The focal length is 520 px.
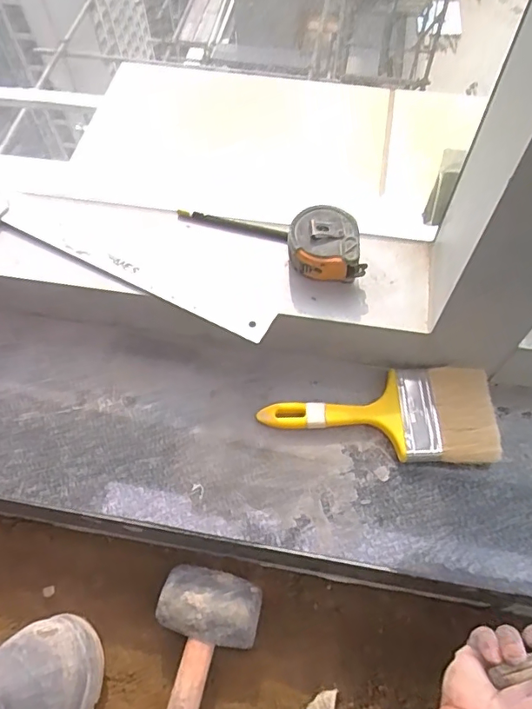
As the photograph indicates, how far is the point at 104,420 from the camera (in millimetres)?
538

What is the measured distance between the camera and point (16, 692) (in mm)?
438

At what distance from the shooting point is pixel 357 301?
0.512 metres

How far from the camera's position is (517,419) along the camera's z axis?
21.03 inches

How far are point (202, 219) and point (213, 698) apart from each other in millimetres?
485

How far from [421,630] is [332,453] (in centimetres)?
20.9

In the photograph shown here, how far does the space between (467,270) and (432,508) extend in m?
0.228

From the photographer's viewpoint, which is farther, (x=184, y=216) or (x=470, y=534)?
(x=184, y=216)

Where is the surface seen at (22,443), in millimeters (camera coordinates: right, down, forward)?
(-249, 91, 528)

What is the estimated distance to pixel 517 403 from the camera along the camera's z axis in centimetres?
54.2

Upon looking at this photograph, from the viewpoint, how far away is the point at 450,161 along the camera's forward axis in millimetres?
493

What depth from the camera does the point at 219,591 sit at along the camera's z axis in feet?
1.610

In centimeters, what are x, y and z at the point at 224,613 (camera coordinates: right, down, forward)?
(-3.8, 24.1, 48.0)

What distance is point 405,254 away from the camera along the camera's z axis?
0.540 m

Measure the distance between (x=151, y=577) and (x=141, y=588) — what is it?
0.59 inches

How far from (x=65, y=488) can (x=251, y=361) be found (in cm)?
22.5

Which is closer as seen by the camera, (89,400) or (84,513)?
(84,513)

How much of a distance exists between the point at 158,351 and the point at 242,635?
296mm

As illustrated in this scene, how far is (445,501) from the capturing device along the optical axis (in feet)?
1.616

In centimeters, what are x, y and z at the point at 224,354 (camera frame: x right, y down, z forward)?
(-4.5, 0.0, 56.3)
